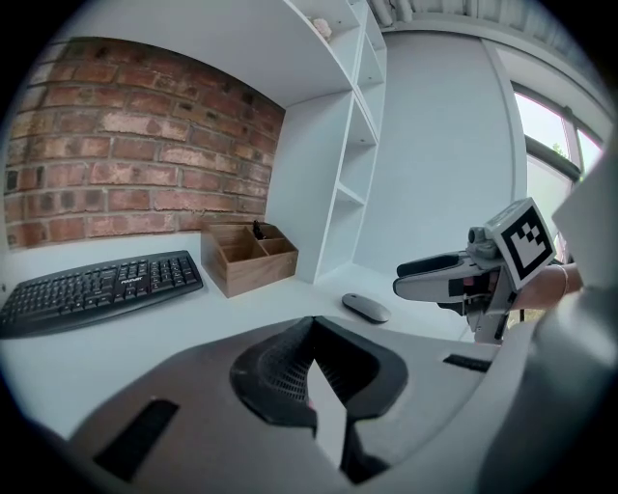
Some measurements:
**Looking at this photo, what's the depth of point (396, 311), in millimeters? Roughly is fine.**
Around 309 millimeters

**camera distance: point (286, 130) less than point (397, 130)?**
Yes

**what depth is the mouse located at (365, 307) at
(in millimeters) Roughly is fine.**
Around 269 millimeters

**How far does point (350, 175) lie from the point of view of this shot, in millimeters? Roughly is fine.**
Around 550 millimeters

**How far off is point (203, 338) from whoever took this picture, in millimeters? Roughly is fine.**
Around 151 millimeters

